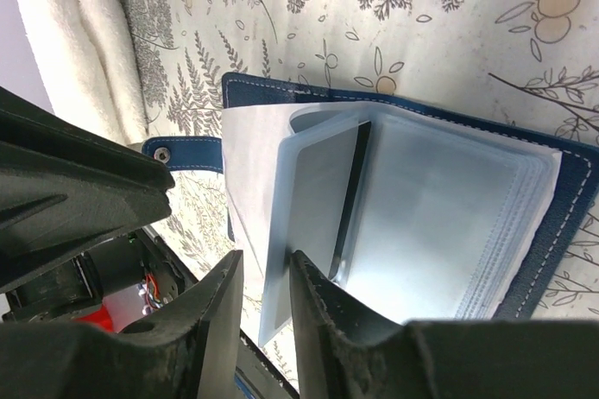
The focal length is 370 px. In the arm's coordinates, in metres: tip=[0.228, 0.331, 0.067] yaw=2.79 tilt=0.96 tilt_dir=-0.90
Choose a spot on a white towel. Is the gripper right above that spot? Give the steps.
White towel: at (77, 30)
Where the gripper would land: (326, 231)
Error right in the picture ~ -0.272 m
Error up in the picture ~ 0.089 m
Picture right, in the arm's axes = (cos(yaw), sin(yaw)) = (cos(2.79), sin(2.79)) = (-0.939, 0.344)
Picture up, in the arm's axes = (-sin(yaw), cos(yaw)) = (-0.344, -0.939)
Move = error right * picture right + error up * picture up = -0.272 * (-0.939, 0.344) + 0.089 * (-0.344, -0.939) = (0.225, -0.177) m
Goal = tip + move = (0.228, 0.331) + (0.225, -0.177) = (0.453, 0.154) m
Length of the move = sqrt(0.225**2 + (-0.177)**2) = 0.286 m
Lined up (within 0.02 m)? 0.286 >= 0.02, so no
